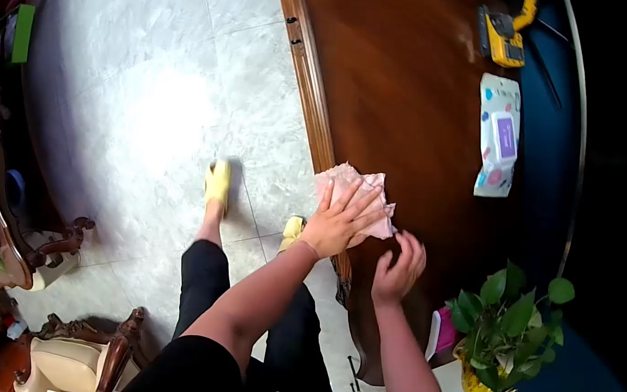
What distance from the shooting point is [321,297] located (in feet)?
4.095

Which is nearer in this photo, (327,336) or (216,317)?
(216,317)

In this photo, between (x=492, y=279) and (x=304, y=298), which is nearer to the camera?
(x=492, y=279)

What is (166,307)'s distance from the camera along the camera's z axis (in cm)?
112.9

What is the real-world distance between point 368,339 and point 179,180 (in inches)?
33.55

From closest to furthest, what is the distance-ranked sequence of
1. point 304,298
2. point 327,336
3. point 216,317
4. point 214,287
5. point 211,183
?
point 216,317, point 214,287, point 304,298, point 211,183, point 327,336

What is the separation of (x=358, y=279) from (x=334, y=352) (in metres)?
0.996

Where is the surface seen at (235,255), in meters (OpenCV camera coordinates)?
(-0.319, 0.242, 1.099)

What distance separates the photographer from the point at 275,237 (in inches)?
43.65

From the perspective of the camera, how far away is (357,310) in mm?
620

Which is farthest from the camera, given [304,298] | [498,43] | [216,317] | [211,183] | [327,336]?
[327,336]

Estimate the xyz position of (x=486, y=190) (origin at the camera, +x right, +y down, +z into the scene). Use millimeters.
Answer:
(379, -16, 528)

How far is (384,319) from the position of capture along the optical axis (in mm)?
485

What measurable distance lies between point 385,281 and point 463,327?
7.43 inches

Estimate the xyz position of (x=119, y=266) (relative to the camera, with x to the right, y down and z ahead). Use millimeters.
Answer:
(-909, 323, 1051)

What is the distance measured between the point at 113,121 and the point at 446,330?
1.346m

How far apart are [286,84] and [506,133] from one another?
0.729 meters

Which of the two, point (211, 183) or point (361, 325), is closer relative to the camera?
point (361, 325)

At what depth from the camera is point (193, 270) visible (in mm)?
614

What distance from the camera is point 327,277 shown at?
1197 mm

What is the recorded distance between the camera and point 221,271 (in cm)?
70.0

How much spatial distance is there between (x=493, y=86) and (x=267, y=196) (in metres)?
0.843

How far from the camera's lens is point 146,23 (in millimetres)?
762
